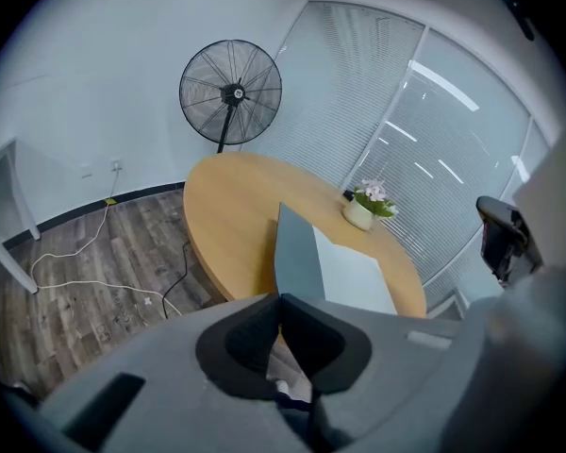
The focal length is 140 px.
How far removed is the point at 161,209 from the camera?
40.65 inches

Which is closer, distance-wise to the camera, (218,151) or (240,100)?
(240,100)

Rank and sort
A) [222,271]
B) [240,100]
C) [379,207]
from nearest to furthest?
[222,271]
[379,207]
[240,100]

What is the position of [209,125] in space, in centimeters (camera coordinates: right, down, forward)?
(-54.3, -76.0, 84.8)

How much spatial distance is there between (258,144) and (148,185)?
1.130 meters

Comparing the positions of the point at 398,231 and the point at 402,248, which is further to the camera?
the point at 398,231

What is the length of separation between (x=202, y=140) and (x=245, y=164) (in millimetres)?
1079

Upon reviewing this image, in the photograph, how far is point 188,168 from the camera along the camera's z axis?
3.995ft

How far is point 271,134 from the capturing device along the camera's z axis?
1.154 meters

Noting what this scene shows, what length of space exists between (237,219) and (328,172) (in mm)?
1008

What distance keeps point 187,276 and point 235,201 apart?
79.3 centimetres

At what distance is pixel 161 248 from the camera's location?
31.86 inches

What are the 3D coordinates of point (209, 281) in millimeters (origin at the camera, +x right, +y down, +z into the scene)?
(-472, 362, 828)

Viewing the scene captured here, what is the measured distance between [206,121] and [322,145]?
35.35 inches

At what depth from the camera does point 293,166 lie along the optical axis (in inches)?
33.77

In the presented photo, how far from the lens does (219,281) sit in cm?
15.6

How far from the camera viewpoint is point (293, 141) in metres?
1.089

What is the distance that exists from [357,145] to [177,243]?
1.503 meters

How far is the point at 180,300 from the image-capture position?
654 millimetres

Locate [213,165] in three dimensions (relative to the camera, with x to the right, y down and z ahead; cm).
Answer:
(-21.3, -18.7, 38.8)

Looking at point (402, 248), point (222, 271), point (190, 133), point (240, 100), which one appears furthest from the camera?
point (190, 133)

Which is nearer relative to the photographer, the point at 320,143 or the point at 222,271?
the point at 222,271

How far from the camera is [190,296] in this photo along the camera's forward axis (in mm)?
699
